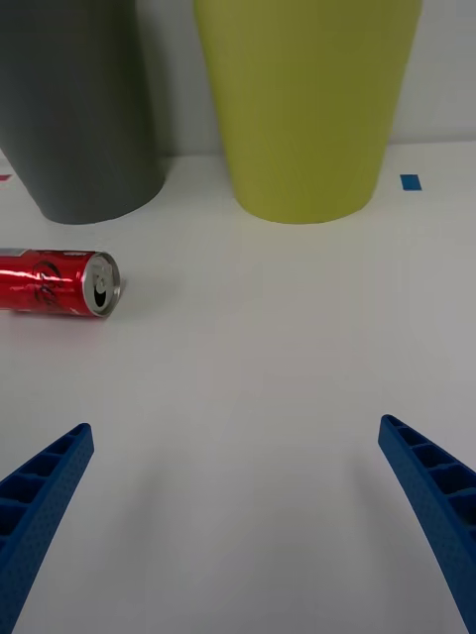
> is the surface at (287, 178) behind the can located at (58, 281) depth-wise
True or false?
true
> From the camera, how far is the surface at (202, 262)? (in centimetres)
The range from the camera to the surface at (202, 262) is 36.5 cm.
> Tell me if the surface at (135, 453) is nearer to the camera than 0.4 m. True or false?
true
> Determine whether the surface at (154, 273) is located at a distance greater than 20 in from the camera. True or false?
false
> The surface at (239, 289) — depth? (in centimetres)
The surface at (239, 289) lies at roughly 33.2 cm from the camera.
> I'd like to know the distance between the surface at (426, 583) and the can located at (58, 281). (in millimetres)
The surface at (426, 583) and the can located at (58, 281) sit about 294 mm from each other.
